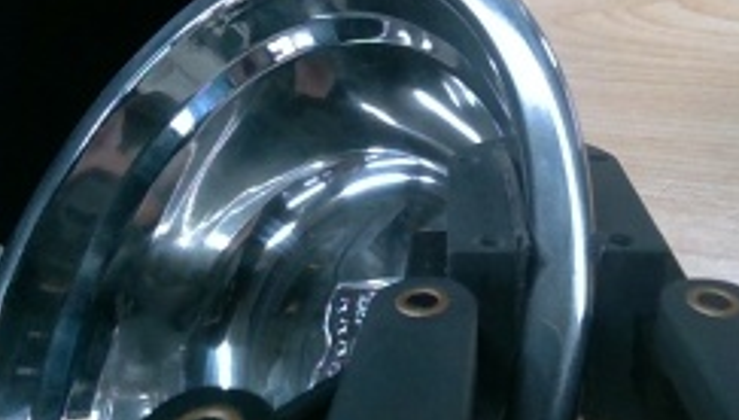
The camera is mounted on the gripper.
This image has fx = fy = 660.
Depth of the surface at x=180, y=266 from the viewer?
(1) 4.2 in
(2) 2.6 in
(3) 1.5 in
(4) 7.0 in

(4) 7.0 in

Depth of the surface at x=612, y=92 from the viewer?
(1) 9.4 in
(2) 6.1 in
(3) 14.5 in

(1) 9.4 in

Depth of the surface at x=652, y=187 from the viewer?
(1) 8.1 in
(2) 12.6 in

(1) 8.1 in

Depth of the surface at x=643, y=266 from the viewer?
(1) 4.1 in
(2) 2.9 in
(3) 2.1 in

(2) 2.9 in

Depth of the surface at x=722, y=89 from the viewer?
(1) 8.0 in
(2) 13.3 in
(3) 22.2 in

(1) 8.0 in

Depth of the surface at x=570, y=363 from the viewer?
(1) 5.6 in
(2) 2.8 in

(2) 2.8 in

